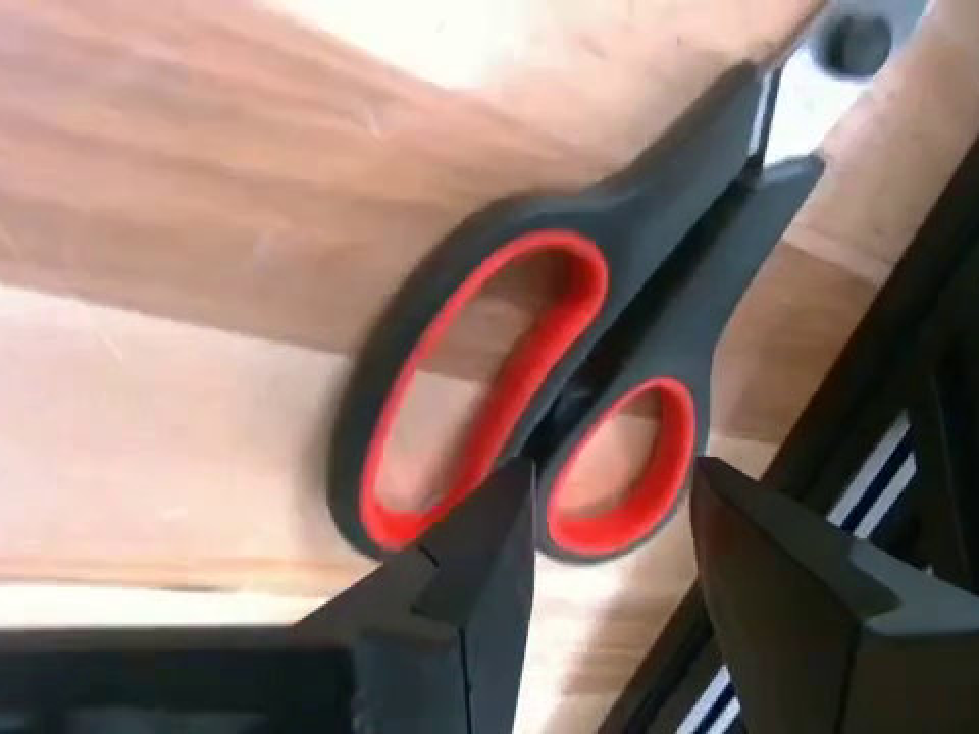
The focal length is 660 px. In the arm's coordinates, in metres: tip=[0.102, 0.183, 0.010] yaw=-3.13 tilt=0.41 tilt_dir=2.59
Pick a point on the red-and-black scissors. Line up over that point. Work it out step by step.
Red-and-black scissors: at (529, 388)
Where the gripper would land: (582, 418)
Error right in the image ≈ -0.010 m
Error up in the image ≈ 0.008 m
Image right, in the arm's axes = (cos(yaw), sin(yaw)) = (cos(-3.13), sin(-3.13)) = (-1.000, -0.012)
Image up, in the arm's axes = (-sin(yaw), cos(yaw)) = (0.012, -1.000)
Move = error right · image right + error up · image up = -0.010 · (-1.000, -0.012) + 0.008 · (0.012, -1.000) = (0.010, -0.008) m
Target = tip + move = (0.102, 0.183) + (0.010, -0.008) = (0.112, 0.175) m
Length of the move = √(0.010² + (-0.008)²) = 0.013 m
Lined up before the move (within 0.02 m)? 0.013 < 0.02, so yes
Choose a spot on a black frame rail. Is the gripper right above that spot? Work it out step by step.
Black frame rail: at (955, 306)
Where the gripper would land: (582, 418)
Error right in the image ≈ 0.084 m
Error up in the image ≈ 0.010 m
Image right, in the arm's axes = (cos(yaw), sin(yaw)) = (cos(-3.13), sin(-3.13)) = (-1.000, -0.012)
Image up, in the arm's axes = (-sin(yaw), cos(yaw)) = (0.012, -1.000)
Move = error right · image right + error up · image up = 0.084 · (-1.000, -0.012) + 0.010 · (0.012, -1.000) = (-0.084, -0.011) m
Target = tip + move = (0.102, 0.183) + (-0.084, -0.011) = (0.018, 0.172) m
Length of the move = √((-0.084)² + (-0.011)²) = 0.085 m
Lined up (within 0.02 m)? 0.085 ≥ 0.02, so no
